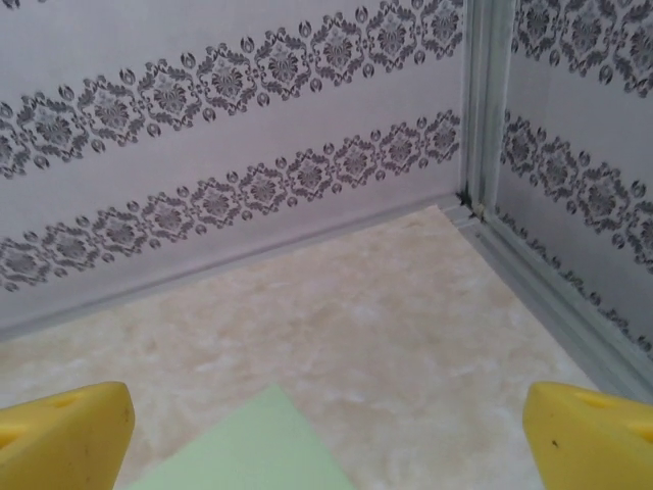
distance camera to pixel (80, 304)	19.0 inches
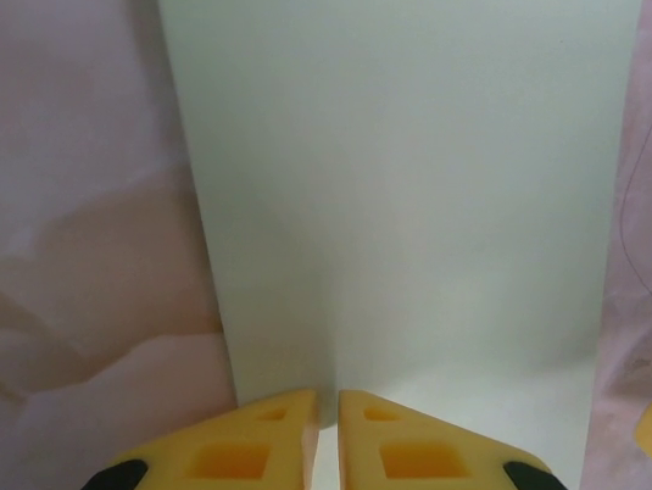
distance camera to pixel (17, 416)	2.7 inches
